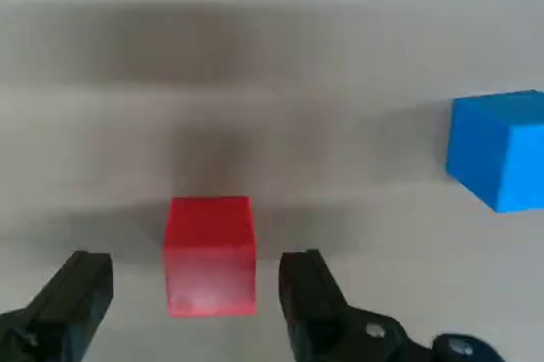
Check the length of the red block at 210,254.
It's 4.8 centimeters long.

The red block at 210,254 from the blue block at 497,140, distance?
Roughly 11.3 centimeters.

Can I get the width of the red block at 210,254?
Around 3.3 centimeters, I'd say.

the depth at the blue block at 497,140?
Maybe 14.2 centimeters.

